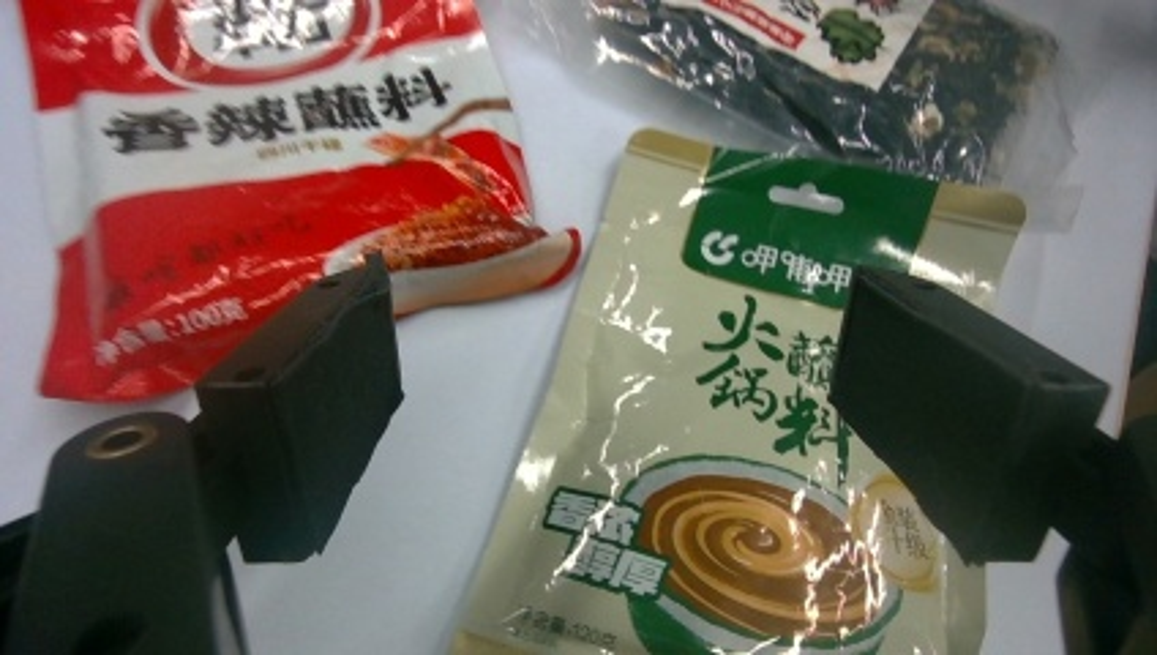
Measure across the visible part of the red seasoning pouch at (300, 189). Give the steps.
True span ≈ 15.0 cm
Opposite edges: (46, 202), (523, 178)
Span in pixels = √((523 - 46)² + (202 - 178)²) = 478 px
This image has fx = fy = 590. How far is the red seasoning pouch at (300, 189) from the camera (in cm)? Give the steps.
Depth = focal length · true span / span in pixels = 590 · 15.0 / 478 = 18.5 cm
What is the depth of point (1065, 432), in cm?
7.0
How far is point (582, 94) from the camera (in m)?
0.241
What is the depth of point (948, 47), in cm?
24.4
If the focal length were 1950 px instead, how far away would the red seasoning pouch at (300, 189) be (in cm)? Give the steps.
Depth = focal length · true span / span in pixels = 1950 · 15.0 / 478 = 61.2 cm
